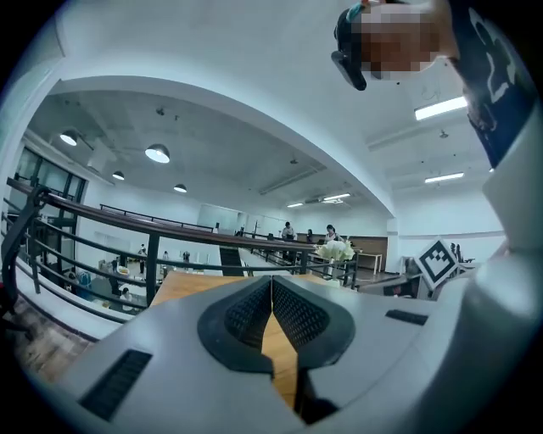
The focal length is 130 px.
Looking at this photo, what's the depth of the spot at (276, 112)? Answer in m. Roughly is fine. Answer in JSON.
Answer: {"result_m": 1.13}
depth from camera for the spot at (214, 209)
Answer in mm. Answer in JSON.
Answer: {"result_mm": 6324}
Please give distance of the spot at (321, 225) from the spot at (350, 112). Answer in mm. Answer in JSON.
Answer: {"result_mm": 5248}
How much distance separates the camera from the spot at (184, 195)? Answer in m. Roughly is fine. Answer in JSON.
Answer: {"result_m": 5.60}
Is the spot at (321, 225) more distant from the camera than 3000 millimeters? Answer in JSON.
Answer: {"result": true}
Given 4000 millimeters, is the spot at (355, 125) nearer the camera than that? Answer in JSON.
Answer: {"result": true}
